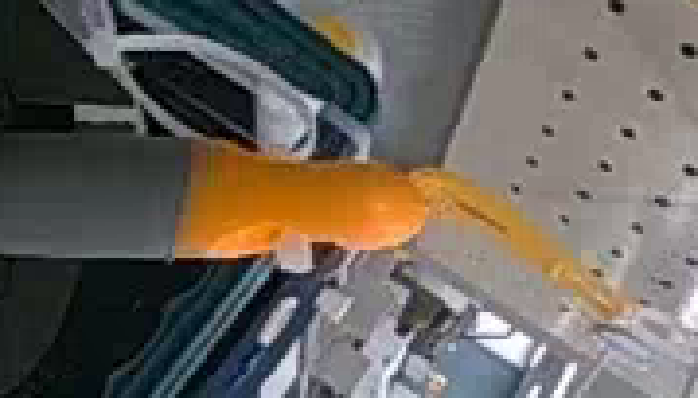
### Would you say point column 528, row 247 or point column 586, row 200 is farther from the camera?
point column 586, row 200

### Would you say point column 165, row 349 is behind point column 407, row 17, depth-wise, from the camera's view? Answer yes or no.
no

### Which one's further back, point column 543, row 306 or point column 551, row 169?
point column 543, row 306

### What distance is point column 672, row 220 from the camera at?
35.6 centimetres

